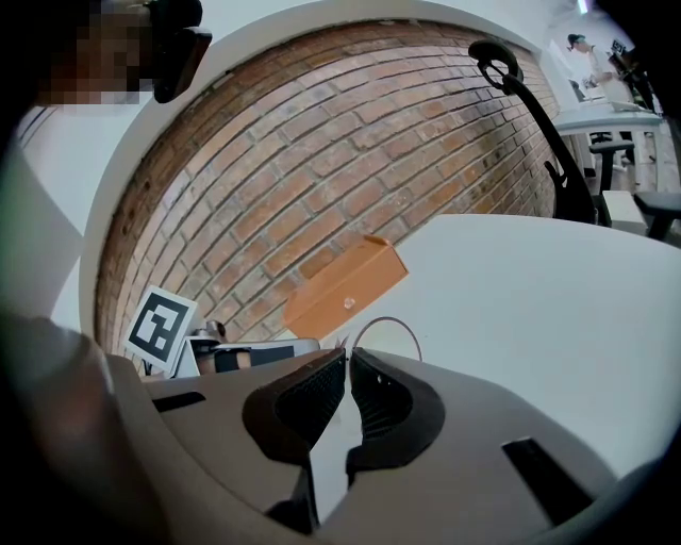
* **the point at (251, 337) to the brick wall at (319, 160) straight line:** 20.8 in
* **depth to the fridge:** not in this picture
